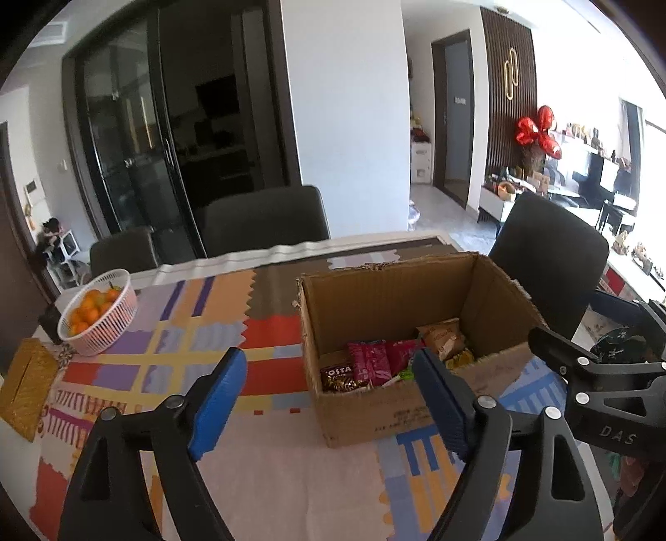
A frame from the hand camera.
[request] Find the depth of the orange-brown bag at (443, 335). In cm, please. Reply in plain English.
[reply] Approximately 30.9 centimetres.
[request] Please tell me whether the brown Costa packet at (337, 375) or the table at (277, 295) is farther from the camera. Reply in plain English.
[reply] Probably the table.
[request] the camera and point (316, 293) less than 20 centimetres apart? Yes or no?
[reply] No
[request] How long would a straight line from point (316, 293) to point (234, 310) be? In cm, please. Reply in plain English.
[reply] About 24.4 centimetres apart.
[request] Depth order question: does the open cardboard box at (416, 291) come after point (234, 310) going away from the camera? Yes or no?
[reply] No
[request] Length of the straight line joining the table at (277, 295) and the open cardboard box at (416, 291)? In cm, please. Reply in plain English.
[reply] That's roughly 27.7 centimetres.
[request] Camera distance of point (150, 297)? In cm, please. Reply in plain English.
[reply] The camera is 51.8 centimetres from point (150, 297).
